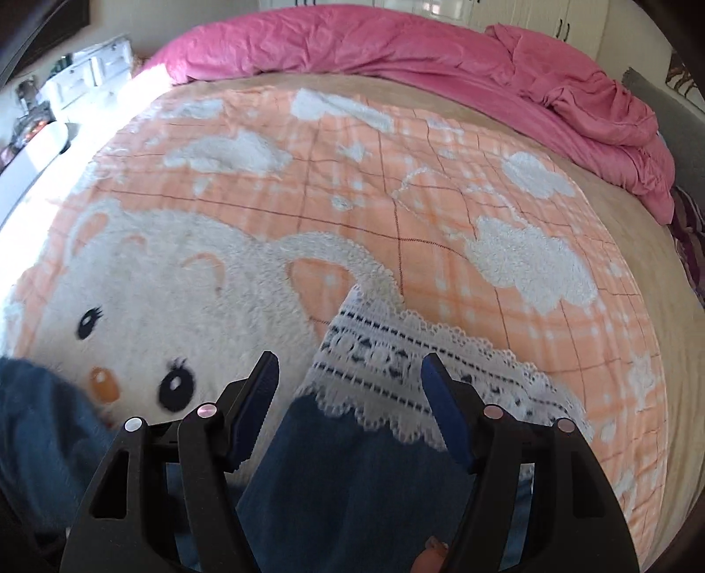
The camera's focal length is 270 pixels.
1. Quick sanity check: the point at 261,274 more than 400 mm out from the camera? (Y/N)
N
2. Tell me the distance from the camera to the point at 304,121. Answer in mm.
287 mm
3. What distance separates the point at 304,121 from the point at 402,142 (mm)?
126 mm
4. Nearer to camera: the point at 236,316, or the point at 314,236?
The point at 236,316
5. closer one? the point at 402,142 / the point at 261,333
The point at 261,333
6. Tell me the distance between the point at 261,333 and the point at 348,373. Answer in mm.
60 mm
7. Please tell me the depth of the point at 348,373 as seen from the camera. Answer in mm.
125 mm
